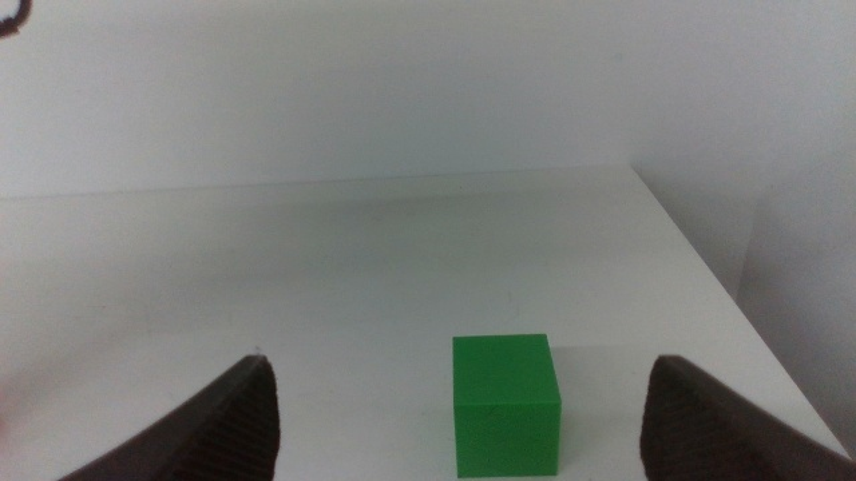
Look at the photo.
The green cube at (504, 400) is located 17.7 cm from the end effector's fingertips.
